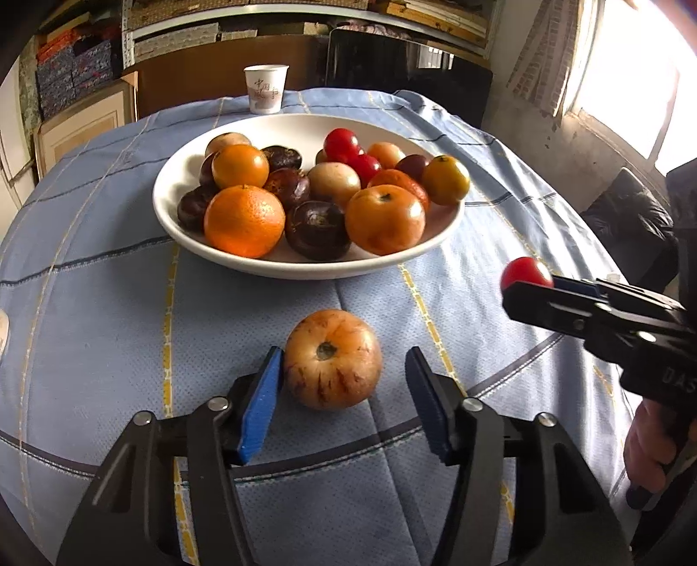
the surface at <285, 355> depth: 11 cm
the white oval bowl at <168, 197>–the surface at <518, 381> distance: 28 cm
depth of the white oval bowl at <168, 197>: 16 cm
